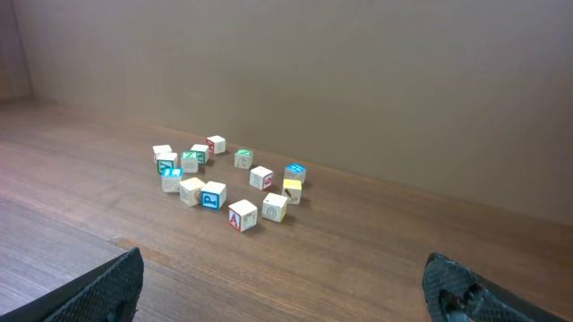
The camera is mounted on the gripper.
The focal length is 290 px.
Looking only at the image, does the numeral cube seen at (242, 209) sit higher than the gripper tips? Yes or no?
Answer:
yes
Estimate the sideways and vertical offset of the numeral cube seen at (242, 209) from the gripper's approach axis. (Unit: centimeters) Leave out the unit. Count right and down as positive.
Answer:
-6, 16
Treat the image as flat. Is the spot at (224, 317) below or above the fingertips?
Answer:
below
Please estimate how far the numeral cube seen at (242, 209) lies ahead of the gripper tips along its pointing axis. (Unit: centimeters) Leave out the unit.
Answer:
26
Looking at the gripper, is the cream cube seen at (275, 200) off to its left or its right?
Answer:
left
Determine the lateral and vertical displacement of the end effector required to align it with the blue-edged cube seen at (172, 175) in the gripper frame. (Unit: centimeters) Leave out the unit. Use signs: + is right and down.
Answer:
-18, 14
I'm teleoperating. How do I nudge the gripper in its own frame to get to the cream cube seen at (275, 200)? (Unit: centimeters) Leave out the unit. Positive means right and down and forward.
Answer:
-1, 16, 29
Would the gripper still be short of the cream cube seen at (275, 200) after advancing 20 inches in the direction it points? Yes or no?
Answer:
no
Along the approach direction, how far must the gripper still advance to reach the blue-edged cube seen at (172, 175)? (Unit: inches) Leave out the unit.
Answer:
13
